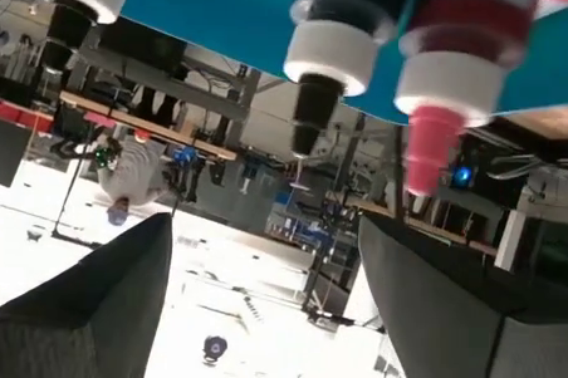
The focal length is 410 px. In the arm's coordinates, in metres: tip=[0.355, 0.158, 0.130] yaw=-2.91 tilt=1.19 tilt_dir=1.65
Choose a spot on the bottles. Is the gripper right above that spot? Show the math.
Bottles: pixel (341, 13)
Where the gripper would land: (349, 5)
Error right in the picture ≈ -0.001 m
Error up in the picture ≈ -0.004 m
Picture right, in the arm's axes = (cos(yaw), sin(yaw)) = (cos(-2.91), sin(-2.91)) = (-0.973, -0.230)
Picture up, in the arm's axes = (-sin(yaw), cos(yaw)) = (0.230, -0.973)
Move = error right × picture right + error up × picture up = -0.001 × (-0.973, -0.230) + (-0.004) × (0.230, -0.973) = (0.000, 0.004) m
Target = tip + move = (0.355, 0.158) + (0.000, 0.004) = (0.355, 0.162) m
Length of the move = √(0.000² + 0.004²) = 0.004 m
Lined up (within 0.02 m)? 0.004 < 0.02, so yes
